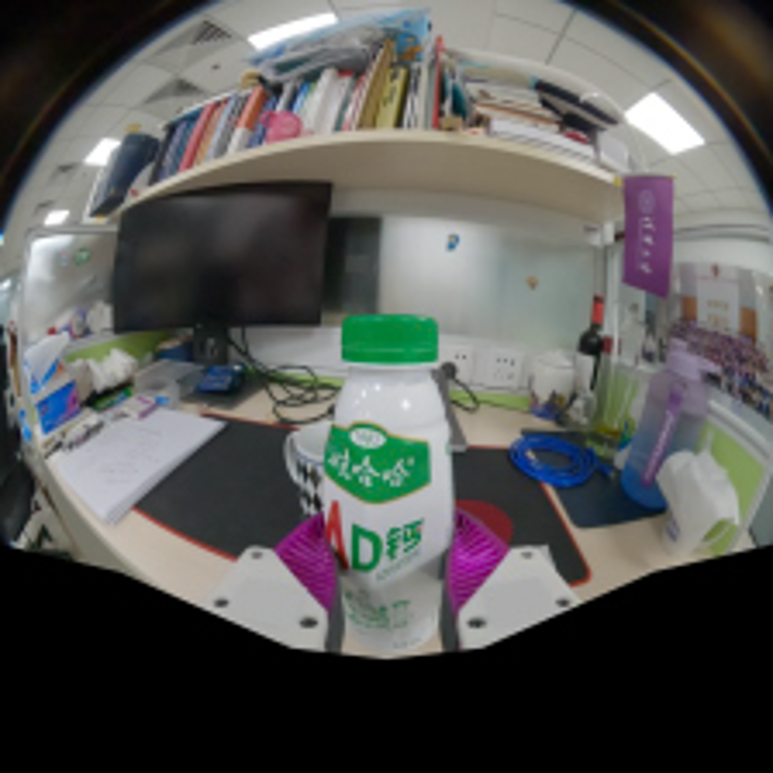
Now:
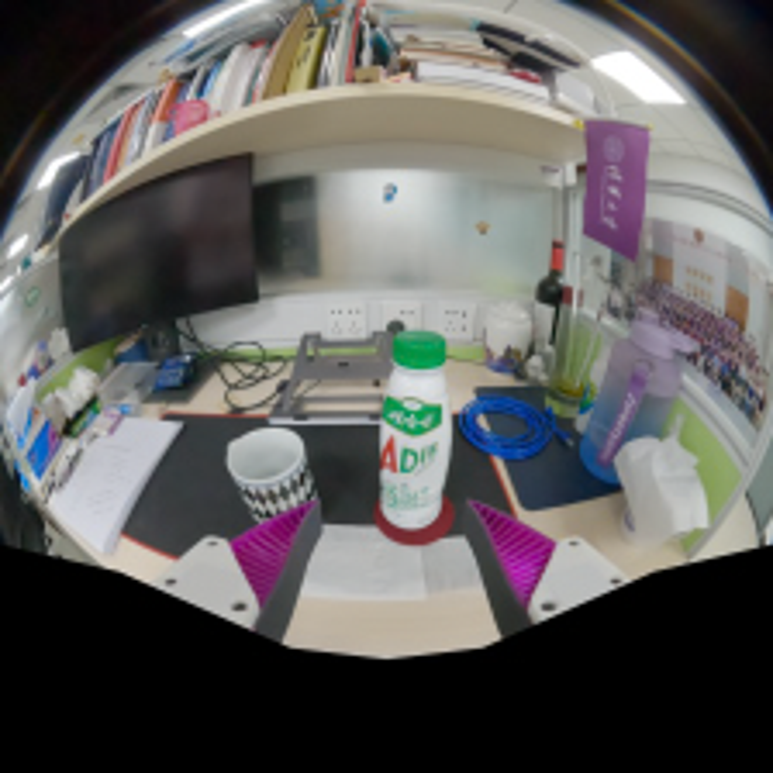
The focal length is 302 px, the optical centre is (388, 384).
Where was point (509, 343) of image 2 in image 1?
[553, 388]
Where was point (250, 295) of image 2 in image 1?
[312, 317]
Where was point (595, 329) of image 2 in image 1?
[632, 375]
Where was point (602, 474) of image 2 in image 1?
[643, 498]
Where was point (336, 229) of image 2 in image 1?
[400, 270]
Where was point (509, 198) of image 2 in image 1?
[556, 256]
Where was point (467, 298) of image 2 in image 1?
[515, 348]
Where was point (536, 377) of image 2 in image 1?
[578, 421]
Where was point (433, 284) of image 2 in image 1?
[484, 333]
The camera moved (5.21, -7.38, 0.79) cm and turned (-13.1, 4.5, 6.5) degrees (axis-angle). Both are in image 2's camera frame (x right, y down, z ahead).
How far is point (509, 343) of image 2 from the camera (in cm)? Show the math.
Match in image 1: (553, 388)
Lens distortion: too large to triangulate
Depth by eye ≈ 55.2 cm
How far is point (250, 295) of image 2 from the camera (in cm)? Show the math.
Match in image 1: (312, 317)
Lens distortion: too large to triangulate
Depth by eye ≈ 55.7 cm
